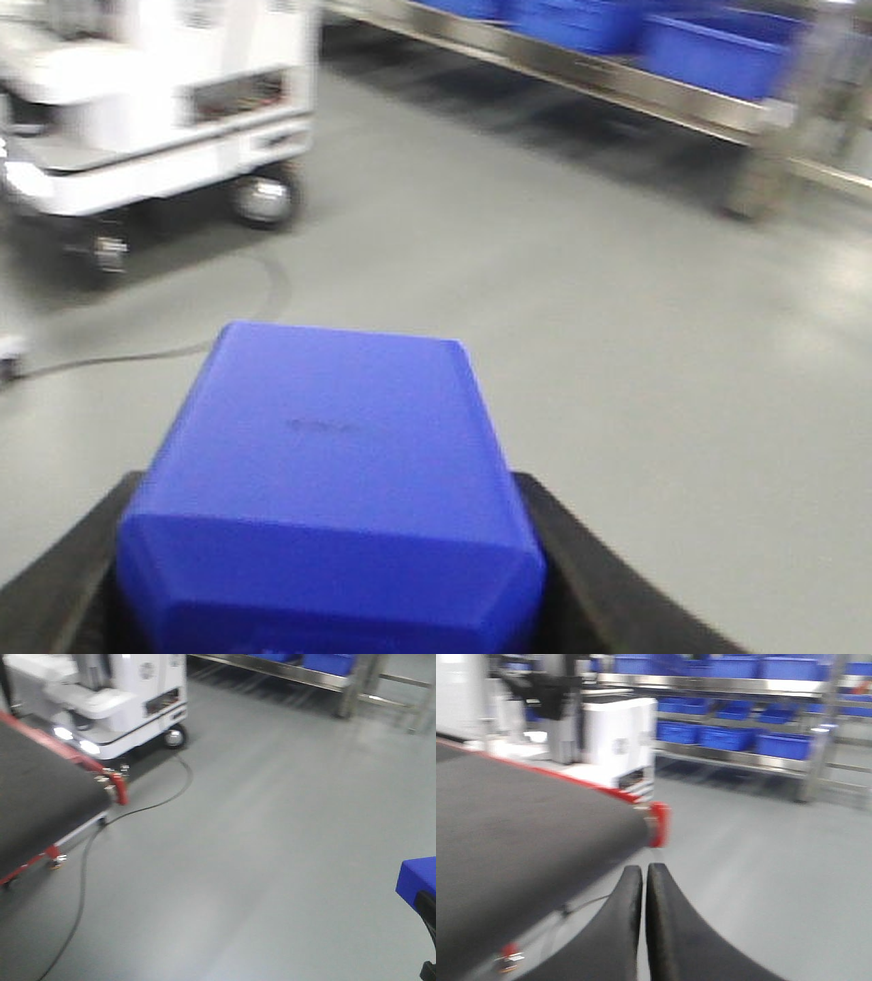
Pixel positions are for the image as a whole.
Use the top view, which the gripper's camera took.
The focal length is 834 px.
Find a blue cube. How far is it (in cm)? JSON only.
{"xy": [329, 437], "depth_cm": 11.1}
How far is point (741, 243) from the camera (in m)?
2.384
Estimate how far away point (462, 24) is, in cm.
283.2
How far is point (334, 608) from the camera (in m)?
0.083
